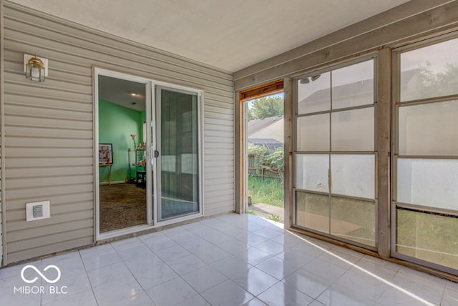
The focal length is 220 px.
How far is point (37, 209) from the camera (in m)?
2.292
